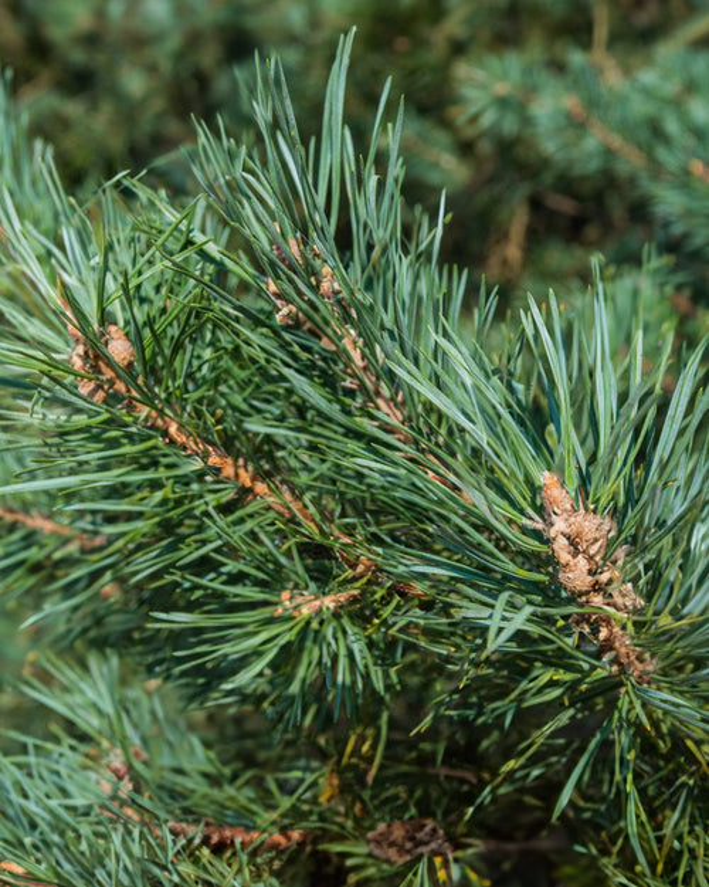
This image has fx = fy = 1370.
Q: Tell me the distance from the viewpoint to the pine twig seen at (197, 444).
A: About 26.5 centimeters.
